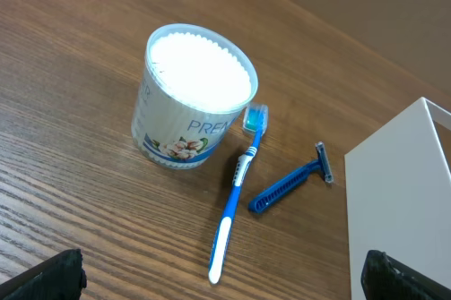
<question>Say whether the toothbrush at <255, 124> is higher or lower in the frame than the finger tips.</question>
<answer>higher</answer>
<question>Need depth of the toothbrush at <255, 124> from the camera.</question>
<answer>29.8 cm</answer>
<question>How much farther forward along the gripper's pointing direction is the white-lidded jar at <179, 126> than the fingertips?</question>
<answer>11.6 cm</answer>
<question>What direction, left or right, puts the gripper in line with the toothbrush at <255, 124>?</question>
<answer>right</answer>
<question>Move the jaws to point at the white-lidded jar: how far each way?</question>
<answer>3.0 cm to the left, 0.7 cm up</answer>
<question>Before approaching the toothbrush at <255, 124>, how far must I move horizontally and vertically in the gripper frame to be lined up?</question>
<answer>3.1 cm to the right, 2.5 cm down</answer>
